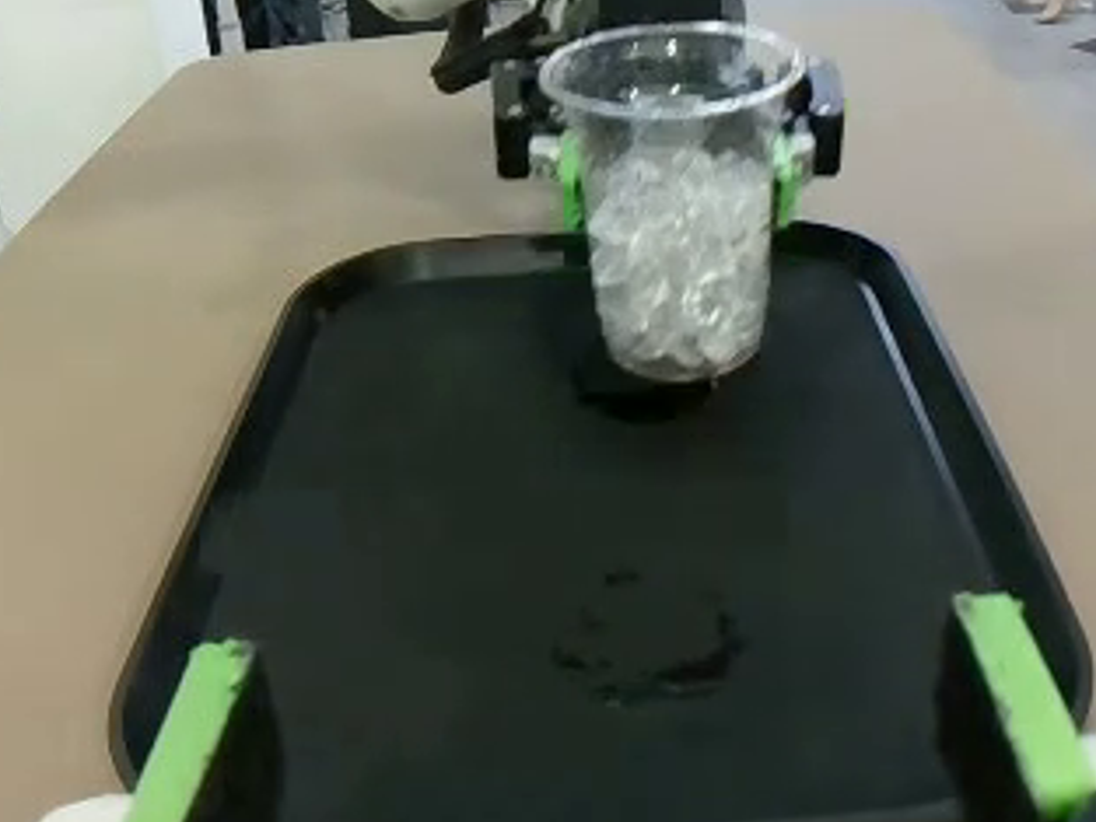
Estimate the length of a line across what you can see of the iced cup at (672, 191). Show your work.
Real size: about 12.5 cm
Opposite edges: (672, 26), (672, 379)
Size in pixels = 379 - 26 = 353 px
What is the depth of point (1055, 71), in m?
3.35
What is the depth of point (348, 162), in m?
0.73
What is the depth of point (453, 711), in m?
0.32
